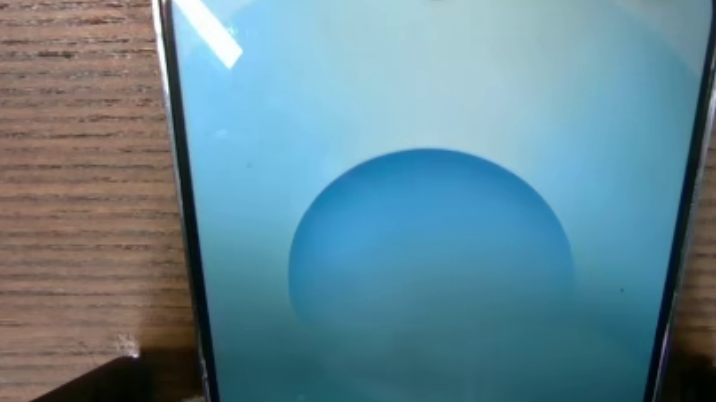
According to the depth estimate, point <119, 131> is 9 cm from the camera.
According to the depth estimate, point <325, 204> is 8 cm from the camera.
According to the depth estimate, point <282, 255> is 8 cm from the camera.
